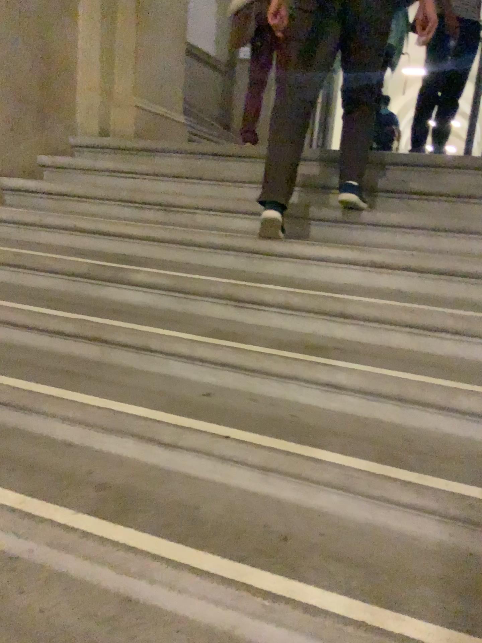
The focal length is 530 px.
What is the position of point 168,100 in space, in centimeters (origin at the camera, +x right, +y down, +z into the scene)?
(-56, -168, 416)

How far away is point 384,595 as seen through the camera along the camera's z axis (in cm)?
109

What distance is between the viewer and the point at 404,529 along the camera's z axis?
1304mm

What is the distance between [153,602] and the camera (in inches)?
48.3

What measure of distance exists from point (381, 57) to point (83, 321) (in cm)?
165

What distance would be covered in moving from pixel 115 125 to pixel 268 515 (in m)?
3.05

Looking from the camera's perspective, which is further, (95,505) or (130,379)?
(130,379)

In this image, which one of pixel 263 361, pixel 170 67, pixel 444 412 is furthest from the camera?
pixel 170 67

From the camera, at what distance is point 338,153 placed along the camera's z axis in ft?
8.03

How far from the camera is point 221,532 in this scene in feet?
4.09

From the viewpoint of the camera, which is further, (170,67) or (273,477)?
(170,67)

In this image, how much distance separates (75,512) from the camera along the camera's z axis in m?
1.28

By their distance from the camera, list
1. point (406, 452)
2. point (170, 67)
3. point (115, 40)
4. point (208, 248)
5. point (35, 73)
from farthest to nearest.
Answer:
point (170, 67) → point (115, 40) → point (35, 73) → point (208, 248) → point (406, 452)

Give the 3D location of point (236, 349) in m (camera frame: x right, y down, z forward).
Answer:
(-0.01, 0.11, 1.70)

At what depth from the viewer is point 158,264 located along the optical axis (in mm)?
2277

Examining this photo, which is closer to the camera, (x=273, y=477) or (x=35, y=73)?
(x=273, y=477)

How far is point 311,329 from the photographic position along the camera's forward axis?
6.18ft

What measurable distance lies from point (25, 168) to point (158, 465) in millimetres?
2293

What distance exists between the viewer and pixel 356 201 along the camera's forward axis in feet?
7.73

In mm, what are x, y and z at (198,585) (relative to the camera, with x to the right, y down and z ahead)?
(-89, 578, 1132)

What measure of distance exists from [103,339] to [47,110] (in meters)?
2.10

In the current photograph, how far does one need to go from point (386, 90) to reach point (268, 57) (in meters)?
0.83

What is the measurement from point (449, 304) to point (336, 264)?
484mm
